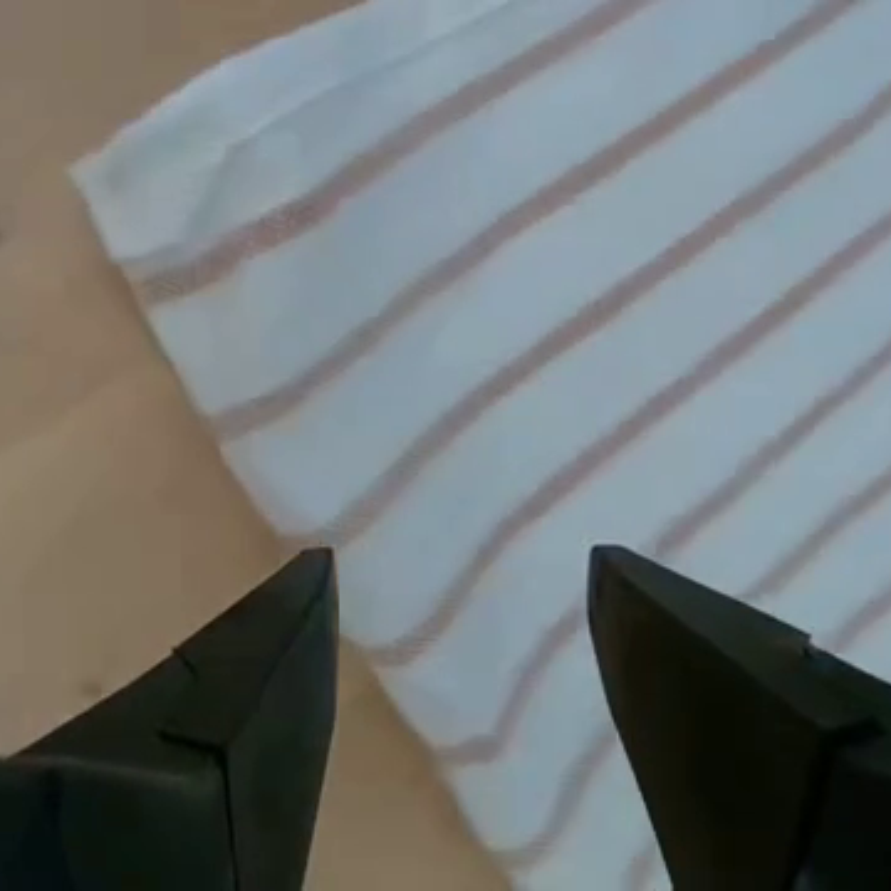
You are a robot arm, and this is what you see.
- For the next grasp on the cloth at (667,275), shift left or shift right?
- Right
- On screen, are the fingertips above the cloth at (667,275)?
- No
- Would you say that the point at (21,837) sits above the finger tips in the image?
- No
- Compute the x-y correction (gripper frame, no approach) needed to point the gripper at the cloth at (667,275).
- 0.067 m to the right; 0.026 m up
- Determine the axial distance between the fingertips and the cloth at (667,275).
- 0.127 m
